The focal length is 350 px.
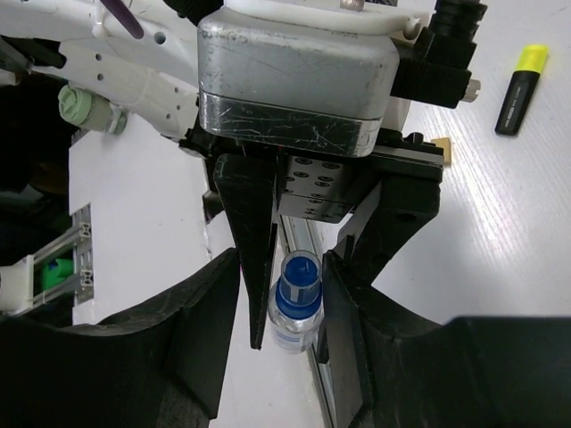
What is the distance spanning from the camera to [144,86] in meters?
0.399

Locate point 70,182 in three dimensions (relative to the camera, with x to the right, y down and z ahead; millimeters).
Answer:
(-599, -78, 935)

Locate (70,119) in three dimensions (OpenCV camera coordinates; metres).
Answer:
(-0.480, -0.197, 0.744)

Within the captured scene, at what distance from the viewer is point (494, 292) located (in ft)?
1.267

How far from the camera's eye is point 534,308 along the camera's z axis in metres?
0.364

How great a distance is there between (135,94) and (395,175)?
36.6cm

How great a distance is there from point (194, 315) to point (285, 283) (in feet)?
0.208

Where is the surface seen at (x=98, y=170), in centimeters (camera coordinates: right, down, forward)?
(-48.8, -10.2, 87.2)

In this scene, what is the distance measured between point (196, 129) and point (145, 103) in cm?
8.6

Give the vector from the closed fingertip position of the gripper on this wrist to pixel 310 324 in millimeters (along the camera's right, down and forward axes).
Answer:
(14, 32, 10)

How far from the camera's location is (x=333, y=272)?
0.377 ft

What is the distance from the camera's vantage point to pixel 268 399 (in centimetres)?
50.3

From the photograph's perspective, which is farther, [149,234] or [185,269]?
[149,234]

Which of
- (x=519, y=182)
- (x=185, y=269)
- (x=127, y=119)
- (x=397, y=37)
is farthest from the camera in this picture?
(x=127, y=119)

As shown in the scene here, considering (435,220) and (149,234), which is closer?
(435,220)

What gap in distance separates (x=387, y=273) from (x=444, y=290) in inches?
2.79

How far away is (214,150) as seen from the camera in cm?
52.6

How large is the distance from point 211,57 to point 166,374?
6.3 centimetres

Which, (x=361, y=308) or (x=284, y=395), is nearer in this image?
(x=361, y=308)

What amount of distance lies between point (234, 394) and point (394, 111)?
54.1 centimetres

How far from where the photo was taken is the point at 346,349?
8.0 cm

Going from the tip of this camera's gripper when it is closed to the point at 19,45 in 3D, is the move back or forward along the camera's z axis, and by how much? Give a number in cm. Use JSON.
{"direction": "forward", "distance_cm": 13.9}

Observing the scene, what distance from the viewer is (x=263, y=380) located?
1.683ft

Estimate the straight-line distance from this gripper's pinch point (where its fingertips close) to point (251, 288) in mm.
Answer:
31

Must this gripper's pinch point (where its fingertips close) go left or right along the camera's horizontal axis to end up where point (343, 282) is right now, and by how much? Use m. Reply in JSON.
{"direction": "right", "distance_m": 0.021}

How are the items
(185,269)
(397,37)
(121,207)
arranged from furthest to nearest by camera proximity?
(121,207) → (185,269) → (397,37)

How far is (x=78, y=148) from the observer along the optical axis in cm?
94.8
